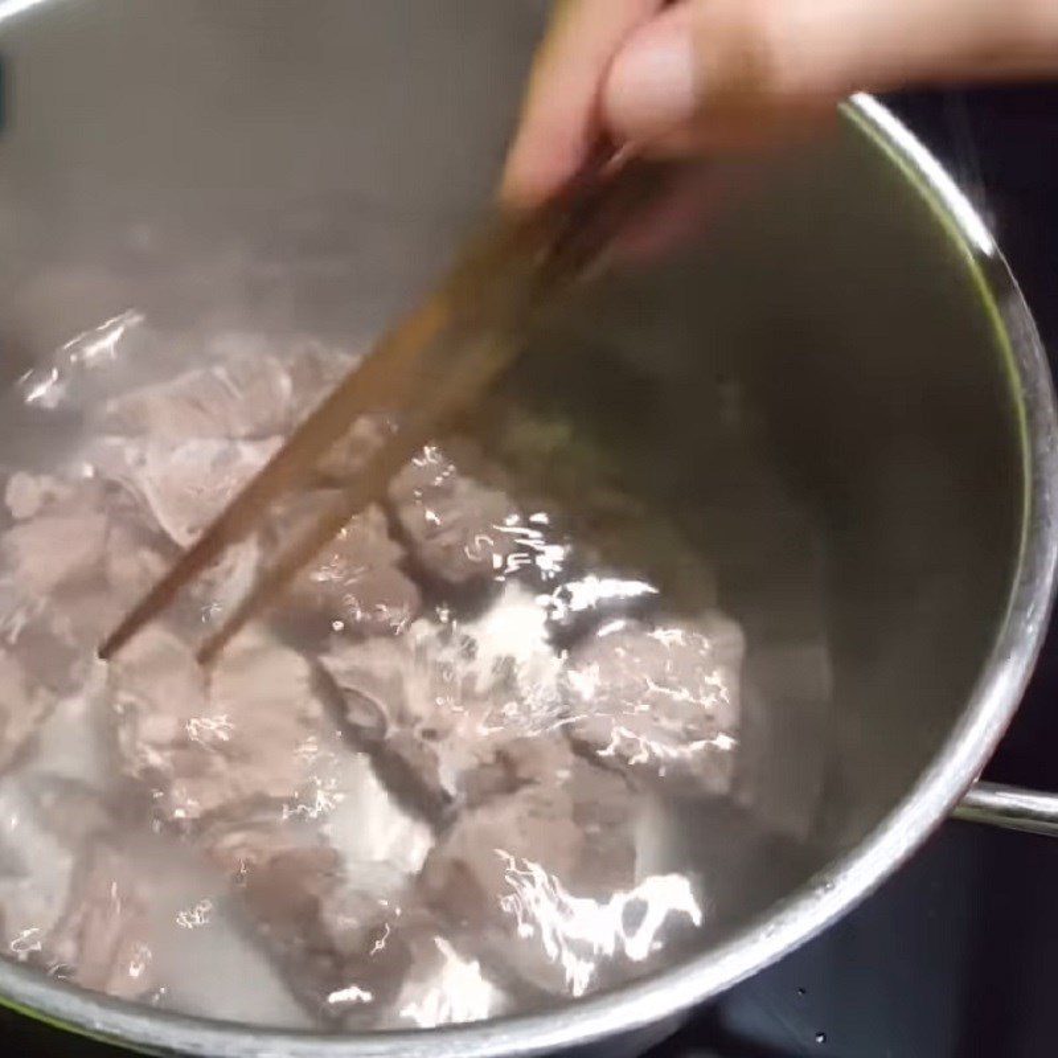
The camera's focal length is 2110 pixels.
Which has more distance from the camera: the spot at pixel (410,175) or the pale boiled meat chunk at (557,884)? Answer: The spot at pixel (410,175) is further away.
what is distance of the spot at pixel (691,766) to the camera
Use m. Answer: 0.388 m.
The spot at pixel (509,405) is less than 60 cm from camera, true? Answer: yes
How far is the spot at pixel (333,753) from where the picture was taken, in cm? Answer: Close to 38.3 cm.
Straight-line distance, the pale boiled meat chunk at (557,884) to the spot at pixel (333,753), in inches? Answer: Roughly 1.9 in in a straight line.
